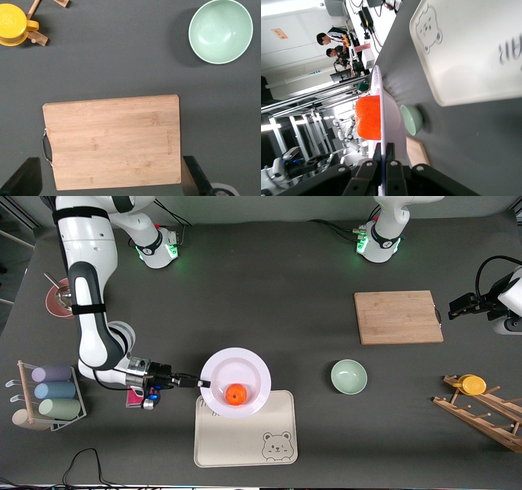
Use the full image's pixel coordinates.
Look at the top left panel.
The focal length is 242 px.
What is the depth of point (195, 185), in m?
0.12
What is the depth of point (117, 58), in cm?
57.1
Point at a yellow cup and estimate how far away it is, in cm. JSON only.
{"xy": [11, 24], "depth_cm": 45.4}
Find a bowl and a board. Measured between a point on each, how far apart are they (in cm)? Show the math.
Bowl: at (220, 30), depth ≈ 54.3 cm
Board: at (113, 140), depth ≈ 60.1 cm
Offset across the image ≈ 36.0 cm
Depth offset = 60.1 - 54.3 = 5.8 cm
Total distance = sqrt(offset across the image^2 + depth offset^2) = sqrt(36.0^2 + 5.8^2) = 36.5 cm
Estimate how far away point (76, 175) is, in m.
0.63
